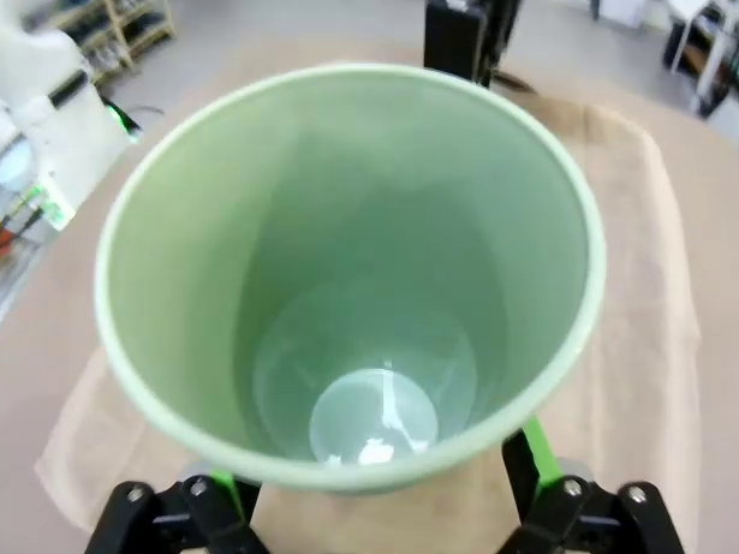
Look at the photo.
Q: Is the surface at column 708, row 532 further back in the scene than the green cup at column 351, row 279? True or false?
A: true
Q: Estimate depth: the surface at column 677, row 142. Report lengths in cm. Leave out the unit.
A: 34.2
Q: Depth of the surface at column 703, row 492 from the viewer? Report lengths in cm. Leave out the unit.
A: 17.0
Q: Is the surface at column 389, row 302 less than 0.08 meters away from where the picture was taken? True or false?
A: false
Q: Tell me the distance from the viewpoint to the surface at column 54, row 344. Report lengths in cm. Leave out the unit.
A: 24.3
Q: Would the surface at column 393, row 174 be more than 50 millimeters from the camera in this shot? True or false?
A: true
